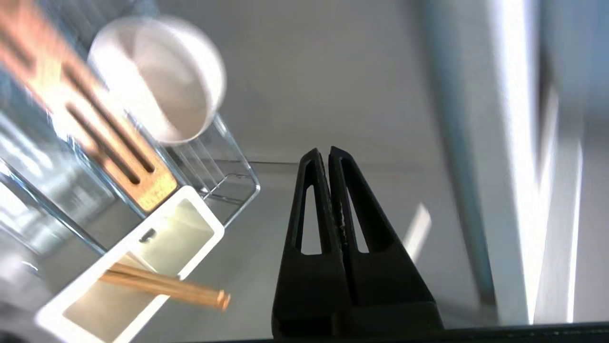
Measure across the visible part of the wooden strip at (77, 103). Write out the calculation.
Actual size ≈ 5.3 cm
Opposite edges: (54, 123), (101, 84)
Apparent size = √((101 - 54)² + (123 - 84)²) = 61 px
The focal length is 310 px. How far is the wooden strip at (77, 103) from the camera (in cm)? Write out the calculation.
Distance = focal length × actual size / apparent size = 310 × 5.3 / 61 = 26.9 cm
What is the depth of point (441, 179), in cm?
37.1
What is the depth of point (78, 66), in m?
0.280
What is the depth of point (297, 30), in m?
0.326
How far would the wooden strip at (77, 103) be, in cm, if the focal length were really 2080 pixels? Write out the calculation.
Distance = focal length × actual size / apparent size = 2080 × 5.3 / 61 = 180.7 cm
